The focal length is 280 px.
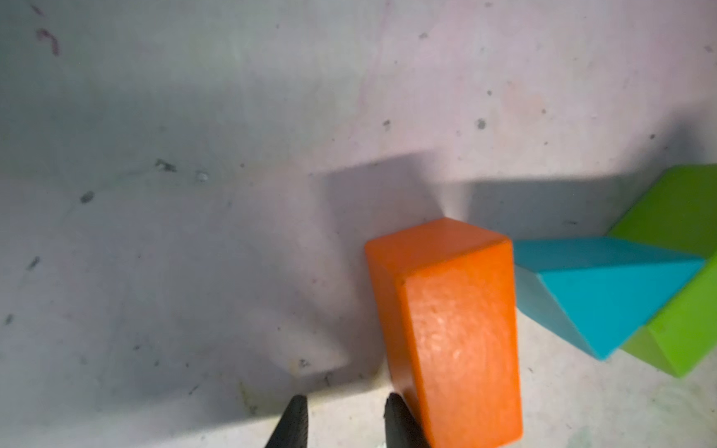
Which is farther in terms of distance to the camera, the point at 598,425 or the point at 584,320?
the point at 598,425

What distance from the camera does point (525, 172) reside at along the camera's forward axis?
0.310 feet

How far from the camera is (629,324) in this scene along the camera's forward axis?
0.263 feet

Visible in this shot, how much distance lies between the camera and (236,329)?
0.273ft

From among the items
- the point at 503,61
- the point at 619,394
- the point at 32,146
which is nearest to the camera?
the point at 32,146

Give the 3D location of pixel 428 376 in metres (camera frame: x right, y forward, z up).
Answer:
(0.016, 0.066, -0.034)

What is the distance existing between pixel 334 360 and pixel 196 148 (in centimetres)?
7.4

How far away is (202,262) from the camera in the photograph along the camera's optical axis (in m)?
0.077

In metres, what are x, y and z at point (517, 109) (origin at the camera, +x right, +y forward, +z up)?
(0.049, 0.089, 0.033)

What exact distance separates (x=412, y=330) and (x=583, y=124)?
8.8 cm

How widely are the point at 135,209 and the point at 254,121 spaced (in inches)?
1.50

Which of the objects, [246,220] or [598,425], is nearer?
[246,220]

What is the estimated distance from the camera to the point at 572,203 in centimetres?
10.1

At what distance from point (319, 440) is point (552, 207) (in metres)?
0.114

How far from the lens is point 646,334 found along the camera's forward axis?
84mm

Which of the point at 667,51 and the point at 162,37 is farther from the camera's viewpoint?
the point at 667,51

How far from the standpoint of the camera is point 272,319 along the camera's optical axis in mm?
85

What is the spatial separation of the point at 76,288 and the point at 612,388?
0.207 metres

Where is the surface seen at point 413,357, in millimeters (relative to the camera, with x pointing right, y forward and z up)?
(13, 65, -29)

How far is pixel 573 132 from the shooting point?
0.095 meters

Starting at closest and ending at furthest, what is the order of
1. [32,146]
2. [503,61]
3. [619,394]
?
[32,146]
[503,61]
[619,394]

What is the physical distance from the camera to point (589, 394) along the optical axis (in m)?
0.125

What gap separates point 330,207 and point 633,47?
0.351 ft
